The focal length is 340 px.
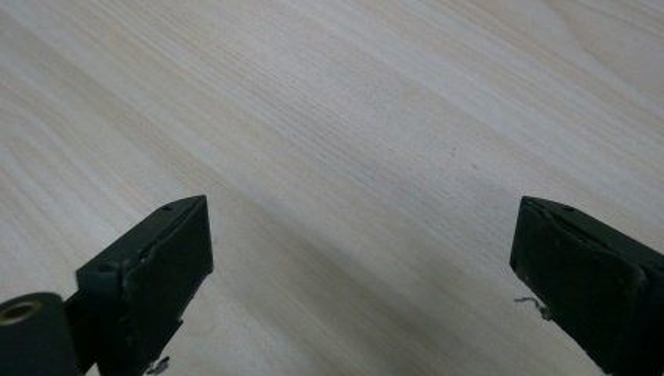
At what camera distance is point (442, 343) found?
119 millimetres

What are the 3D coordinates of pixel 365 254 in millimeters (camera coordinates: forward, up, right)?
(128, -25, 13)

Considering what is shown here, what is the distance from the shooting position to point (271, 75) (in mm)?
149

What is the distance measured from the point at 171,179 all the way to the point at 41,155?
0.198 ft

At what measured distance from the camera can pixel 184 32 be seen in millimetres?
157

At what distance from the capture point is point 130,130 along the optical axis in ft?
0.479

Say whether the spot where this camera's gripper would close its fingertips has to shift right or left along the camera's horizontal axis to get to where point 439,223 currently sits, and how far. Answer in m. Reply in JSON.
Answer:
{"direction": "right", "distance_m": 0.032}

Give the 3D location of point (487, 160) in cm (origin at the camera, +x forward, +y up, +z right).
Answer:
(13.4, 1.1, 6.2)

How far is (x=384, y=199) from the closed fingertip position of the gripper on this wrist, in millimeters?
23

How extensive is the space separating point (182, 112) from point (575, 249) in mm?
146

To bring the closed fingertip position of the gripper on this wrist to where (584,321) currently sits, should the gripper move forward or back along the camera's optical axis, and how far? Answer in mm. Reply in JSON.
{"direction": "back", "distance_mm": 45}

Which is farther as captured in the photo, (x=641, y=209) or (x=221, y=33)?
(x=221, y=33)

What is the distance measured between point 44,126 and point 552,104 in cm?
21.7

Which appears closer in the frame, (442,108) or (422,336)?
(422,336)

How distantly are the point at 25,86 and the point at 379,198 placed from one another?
0.167 meters

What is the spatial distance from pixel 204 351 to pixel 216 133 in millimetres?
85

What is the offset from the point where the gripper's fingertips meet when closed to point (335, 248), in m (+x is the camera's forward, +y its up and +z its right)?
(0.017, -0.016, -0.007)

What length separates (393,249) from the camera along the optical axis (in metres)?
0.128

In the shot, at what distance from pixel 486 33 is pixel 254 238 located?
5.17 inches

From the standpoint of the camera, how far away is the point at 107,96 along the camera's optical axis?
15.1 cm

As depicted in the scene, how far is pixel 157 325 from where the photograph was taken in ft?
0.220

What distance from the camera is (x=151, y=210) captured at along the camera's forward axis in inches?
5.35

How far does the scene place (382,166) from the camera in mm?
136

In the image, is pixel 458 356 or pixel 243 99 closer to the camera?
pixel 458 356

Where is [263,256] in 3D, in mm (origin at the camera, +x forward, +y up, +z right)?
(130, -26, -26)
